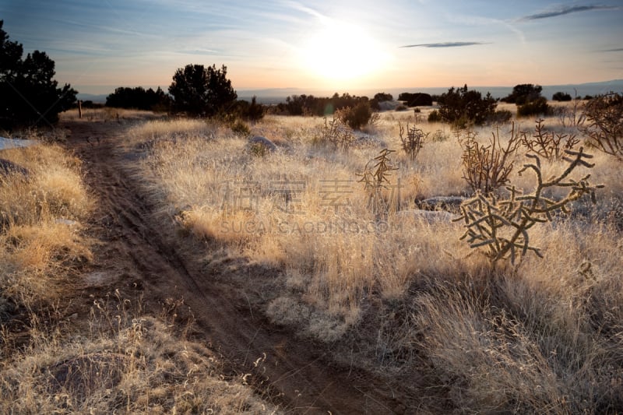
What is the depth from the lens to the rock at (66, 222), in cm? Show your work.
Edge pixels: (55, 219), (78, 224)
Physical size across the view: about 39.1 cm
Size in pixels = sqrt((78 - 55)^2 + (224 - 219)^2) = 24 px
Focal length: about 360 px
Distance from the camera = focal length * physical size / size in pixels = 360 * 39.1 / 24 = 586.5 cm
